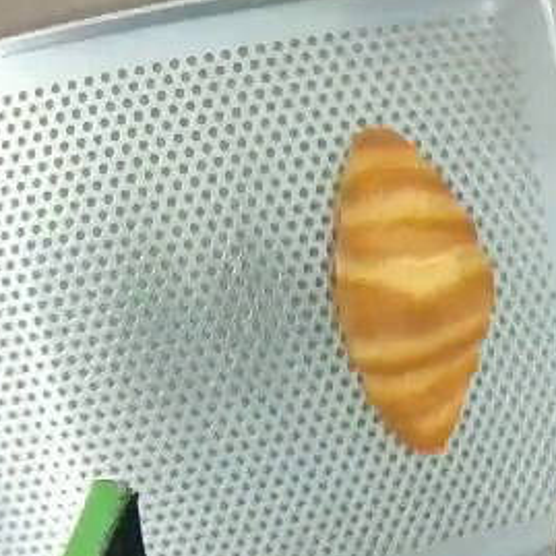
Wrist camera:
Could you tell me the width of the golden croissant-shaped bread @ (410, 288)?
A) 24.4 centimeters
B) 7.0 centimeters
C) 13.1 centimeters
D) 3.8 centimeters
B
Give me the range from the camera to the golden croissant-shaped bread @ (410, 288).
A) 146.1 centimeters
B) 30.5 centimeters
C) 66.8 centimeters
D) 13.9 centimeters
B
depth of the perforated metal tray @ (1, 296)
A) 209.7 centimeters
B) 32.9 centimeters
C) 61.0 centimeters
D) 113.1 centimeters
B
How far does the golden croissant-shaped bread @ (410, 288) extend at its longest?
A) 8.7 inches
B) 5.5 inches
B
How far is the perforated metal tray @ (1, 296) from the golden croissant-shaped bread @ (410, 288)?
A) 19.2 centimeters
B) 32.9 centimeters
A
